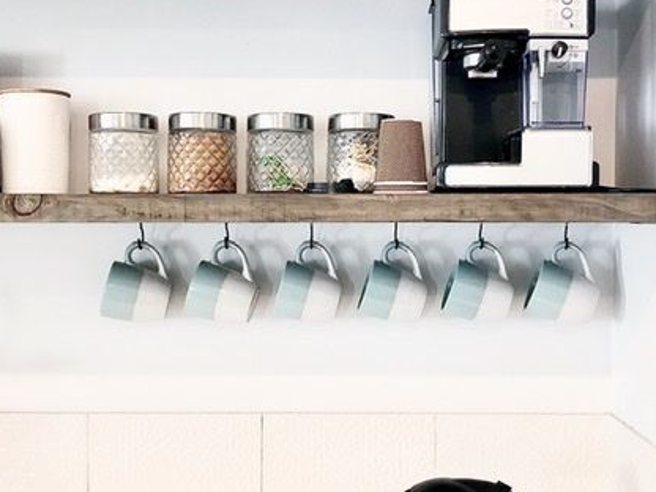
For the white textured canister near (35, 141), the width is 0.3 feet.
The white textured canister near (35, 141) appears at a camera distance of 6.8 feet.
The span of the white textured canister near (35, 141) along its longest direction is 0.5 feet.
